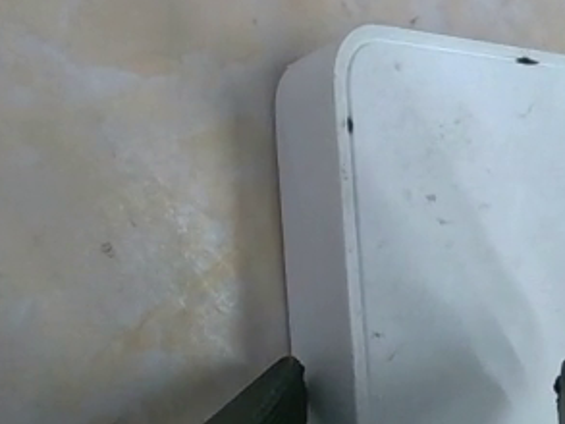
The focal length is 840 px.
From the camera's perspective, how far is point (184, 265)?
15.2 cm

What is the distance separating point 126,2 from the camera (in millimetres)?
154

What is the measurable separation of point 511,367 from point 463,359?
12 millimetres

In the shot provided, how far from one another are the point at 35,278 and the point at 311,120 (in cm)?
5.2

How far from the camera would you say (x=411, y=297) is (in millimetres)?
142

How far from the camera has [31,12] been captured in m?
0.147

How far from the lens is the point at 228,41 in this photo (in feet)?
0.530

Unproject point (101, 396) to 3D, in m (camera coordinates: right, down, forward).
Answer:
(-0.029, 0.031, 0.143)

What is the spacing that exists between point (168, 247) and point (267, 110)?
0.033 m

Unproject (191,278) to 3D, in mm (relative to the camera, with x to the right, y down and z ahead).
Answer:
(-15, 12, 153)

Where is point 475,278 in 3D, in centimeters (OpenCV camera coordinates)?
(3.5, 1.2, 15.0)

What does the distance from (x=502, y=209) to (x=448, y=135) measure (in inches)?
0.71

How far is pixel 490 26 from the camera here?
191mm

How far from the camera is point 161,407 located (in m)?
0.147

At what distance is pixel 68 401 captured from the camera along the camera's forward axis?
0.141 metres

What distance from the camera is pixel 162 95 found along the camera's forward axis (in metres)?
0.155

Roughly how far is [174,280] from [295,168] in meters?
0.029

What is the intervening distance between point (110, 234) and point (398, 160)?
50mm
